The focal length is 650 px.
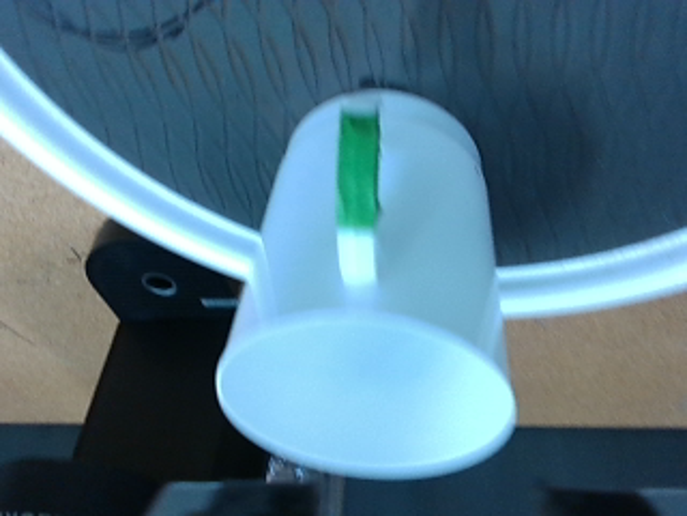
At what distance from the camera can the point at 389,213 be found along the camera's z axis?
0.16 m

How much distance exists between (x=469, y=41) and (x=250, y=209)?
0.10 metres

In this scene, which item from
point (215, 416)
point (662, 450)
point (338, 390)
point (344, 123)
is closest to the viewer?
point (344, 123)

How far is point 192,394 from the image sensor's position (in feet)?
1.74

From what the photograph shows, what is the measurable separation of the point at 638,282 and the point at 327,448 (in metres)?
0.12

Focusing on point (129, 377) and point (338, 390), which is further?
point (129, 377)

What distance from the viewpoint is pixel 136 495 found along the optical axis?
0.40 metres

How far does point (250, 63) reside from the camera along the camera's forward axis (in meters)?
0.19

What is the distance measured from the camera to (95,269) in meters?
0.53

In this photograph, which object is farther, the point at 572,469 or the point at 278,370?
the point at 572,469

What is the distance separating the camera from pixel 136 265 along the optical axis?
524 millimetres

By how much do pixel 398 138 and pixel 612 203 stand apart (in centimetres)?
8.2

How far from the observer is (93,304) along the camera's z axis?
0.63 m

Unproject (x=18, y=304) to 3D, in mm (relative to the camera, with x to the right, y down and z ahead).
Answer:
(-328, 46, 646)

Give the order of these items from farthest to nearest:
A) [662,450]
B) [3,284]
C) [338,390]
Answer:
[662,450]
[3,284]
[338,390]

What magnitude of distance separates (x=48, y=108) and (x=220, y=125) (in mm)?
53

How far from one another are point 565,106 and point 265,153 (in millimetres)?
94

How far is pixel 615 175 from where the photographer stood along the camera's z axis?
0.21 metres

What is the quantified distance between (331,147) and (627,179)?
0.10 metres

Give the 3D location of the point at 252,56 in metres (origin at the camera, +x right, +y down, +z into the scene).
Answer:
(-0.029, -0.057, 0.188)

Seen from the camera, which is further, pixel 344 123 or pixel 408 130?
pixel 408 130

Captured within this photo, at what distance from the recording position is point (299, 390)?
18.9 centimetres

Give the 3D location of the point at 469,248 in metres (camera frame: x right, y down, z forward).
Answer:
(0.028, -0.002, 0.161)
